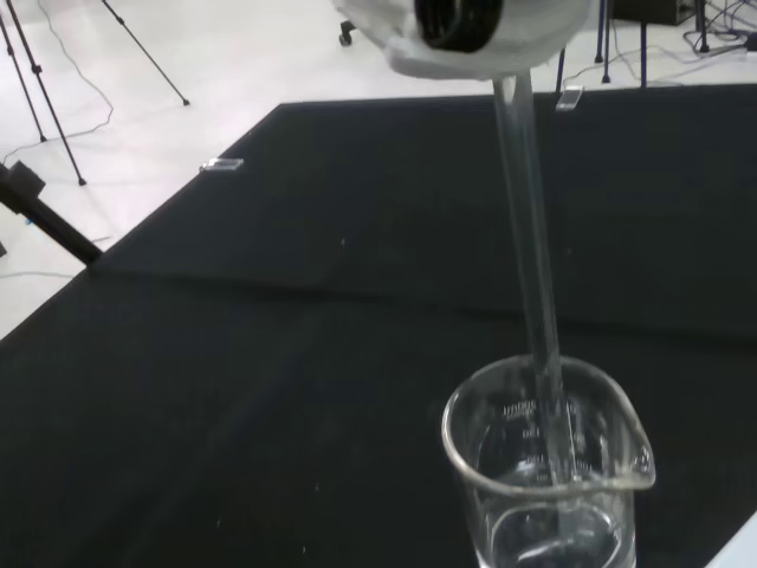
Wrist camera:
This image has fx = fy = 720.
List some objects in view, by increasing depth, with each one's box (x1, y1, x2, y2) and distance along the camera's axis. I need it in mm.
1. clear glass beaker: [442, 356, 655, 568], 267 mm
2. clear plastic clip: [556, 85, 584, 111], 689 mm
3. clear plastic clip: [200, 159, 244, 172], 750 mm

